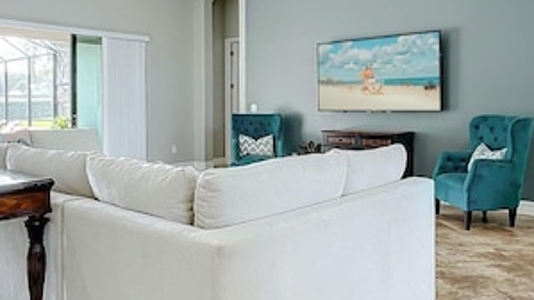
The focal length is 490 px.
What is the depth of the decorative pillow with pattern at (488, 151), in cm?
436.7
